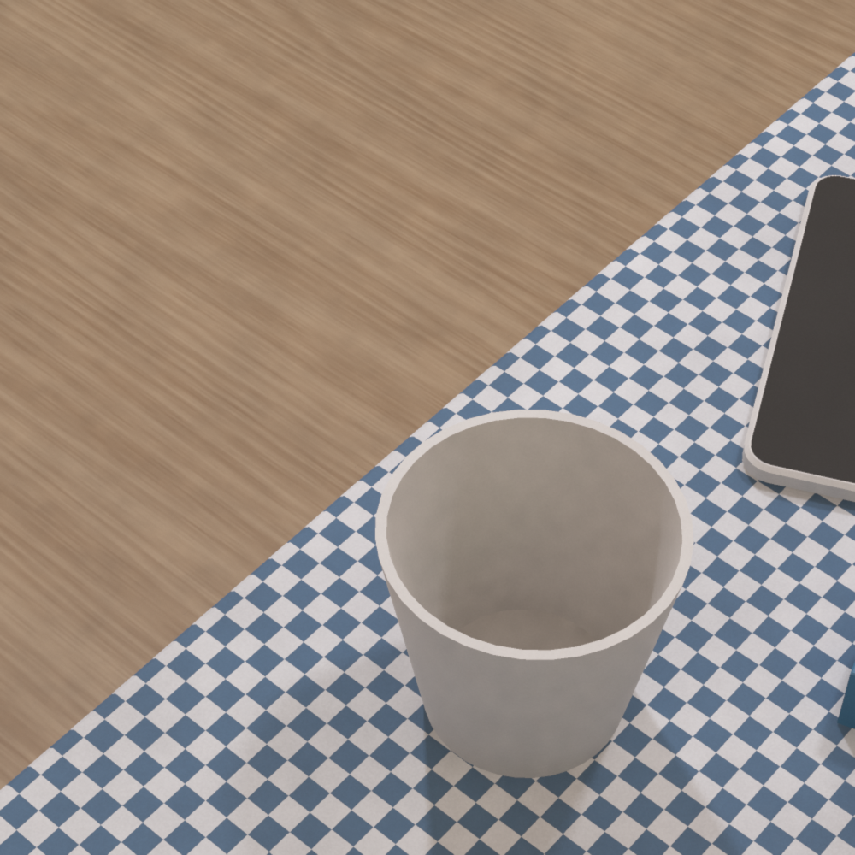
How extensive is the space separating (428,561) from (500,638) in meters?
0.042

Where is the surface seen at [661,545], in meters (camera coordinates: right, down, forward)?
(0.065, 0.033, 0.585)

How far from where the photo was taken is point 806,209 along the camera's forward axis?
29.64 inches

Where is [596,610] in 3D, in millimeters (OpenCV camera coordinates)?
(50, 54, 628)

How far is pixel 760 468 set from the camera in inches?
26.56

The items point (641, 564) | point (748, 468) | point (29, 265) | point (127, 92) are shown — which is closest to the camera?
point (641, 564)

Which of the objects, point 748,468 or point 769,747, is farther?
point 748,468

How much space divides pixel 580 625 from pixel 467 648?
0.100m

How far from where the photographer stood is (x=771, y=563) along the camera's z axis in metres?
0.658

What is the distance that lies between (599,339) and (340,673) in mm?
161

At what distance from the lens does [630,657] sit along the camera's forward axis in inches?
22.00

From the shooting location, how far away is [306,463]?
180.1cm

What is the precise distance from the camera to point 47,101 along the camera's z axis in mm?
2111

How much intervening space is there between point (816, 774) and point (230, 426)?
125.7 cm

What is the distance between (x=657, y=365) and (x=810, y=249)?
0.075 meters

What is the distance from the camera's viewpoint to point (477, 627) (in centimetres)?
63.7

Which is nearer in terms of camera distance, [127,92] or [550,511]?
[550,511]

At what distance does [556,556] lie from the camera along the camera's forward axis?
0.625 meters

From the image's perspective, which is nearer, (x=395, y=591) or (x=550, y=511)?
(x=395, y=591)

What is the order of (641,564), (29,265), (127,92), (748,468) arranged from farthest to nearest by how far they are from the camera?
(127,92) > (29,265) > (748,468) > (641,564)

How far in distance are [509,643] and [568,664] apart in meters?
0.090

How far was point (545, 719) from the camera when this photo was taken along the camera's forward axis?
57.2 centimetres

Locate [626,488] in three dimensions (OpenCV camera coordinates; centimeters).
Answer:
(5.6, 1.7, 59.5)
